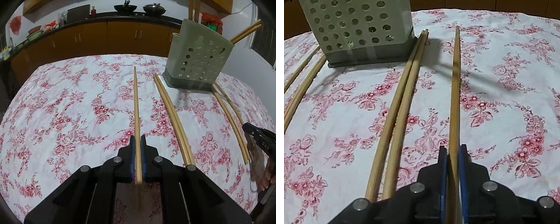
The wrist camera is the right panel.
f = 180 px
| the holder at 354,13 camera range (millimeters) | 173 |
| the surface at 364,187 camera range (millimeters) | 126 |
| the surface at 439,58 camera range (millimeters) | 209 |
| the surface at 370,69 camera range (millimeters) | 217 |
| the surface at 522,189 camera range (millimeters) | 104 |
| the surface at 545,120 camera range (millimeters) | 134 |
